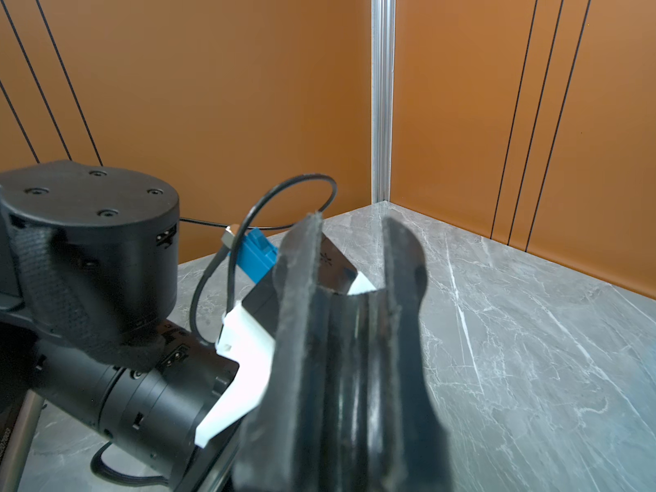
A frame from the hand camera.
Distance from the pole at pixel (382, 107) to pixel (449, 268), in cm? 46.5 centimeters
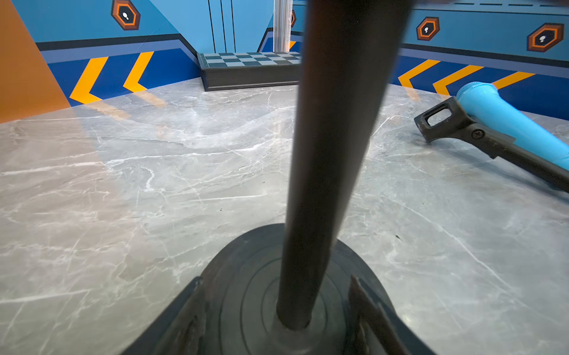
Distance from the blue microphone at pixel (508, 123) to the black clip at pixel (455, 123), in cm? 10.5 centimeters
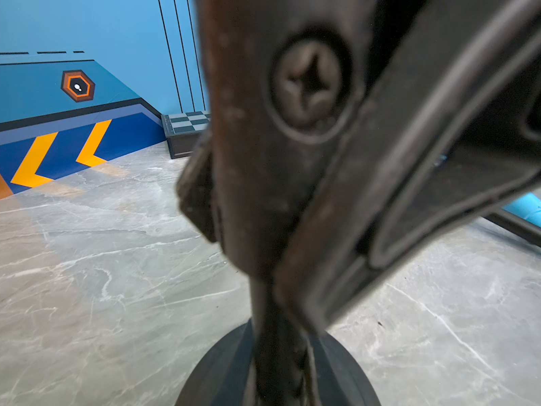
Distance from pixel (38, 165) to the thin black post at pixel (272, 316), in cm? 48.4 centimeters
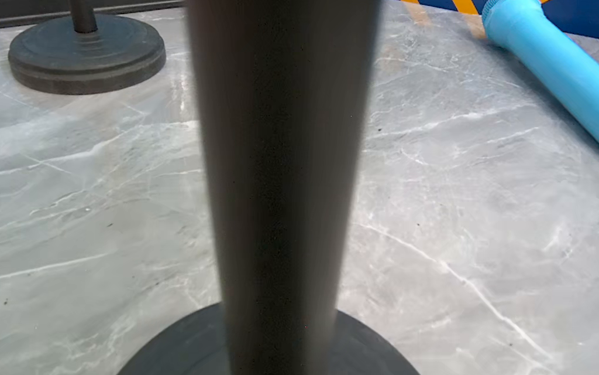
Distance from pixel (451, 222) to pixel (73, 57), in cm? 26.6 centimeters
